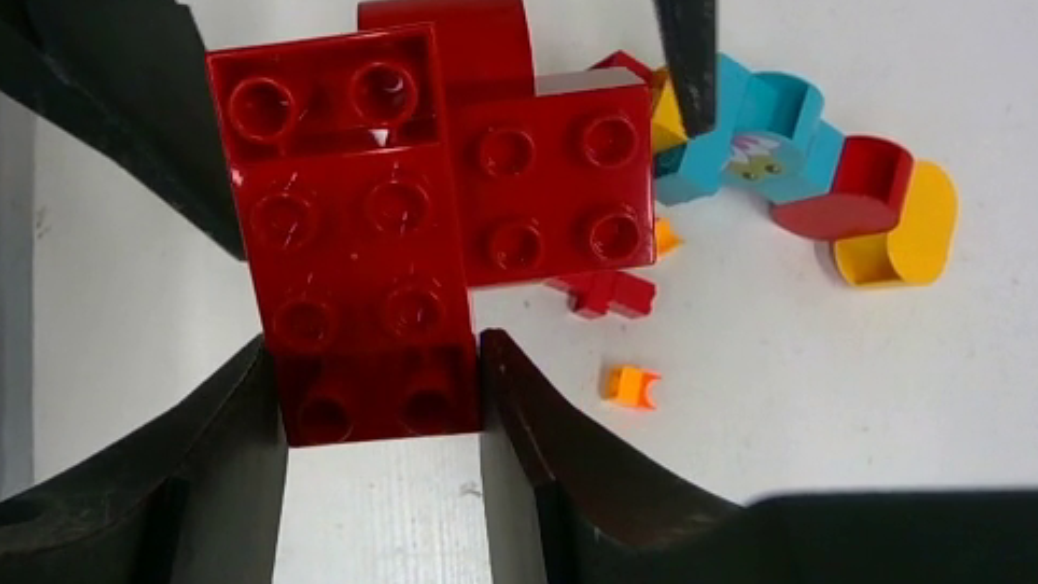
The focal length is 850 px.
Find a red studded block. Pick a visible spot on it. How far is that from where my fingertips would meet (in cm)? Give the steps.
Where the fingertips would meet: at (385, 351), depth: about 14.9 cm
Red studded block: at (864, 203), depth: about 38.0 cm
Forward = object depth - fingertip depth = 38.0 - 14.9 = 23.1 cm
Right of the fingertips: about 20.7 cm
Down from the fingertips: about -3.6 cm
Distance = sqrt(forward^2 + right^2 + down^2) = sqrt(23.1^2 + 20.7^2 + (-3.6)^2) = 31.2 cm
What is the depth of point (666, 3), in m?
0.13
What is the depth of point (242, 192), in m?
0.12
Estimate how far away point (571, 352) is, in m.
0.39
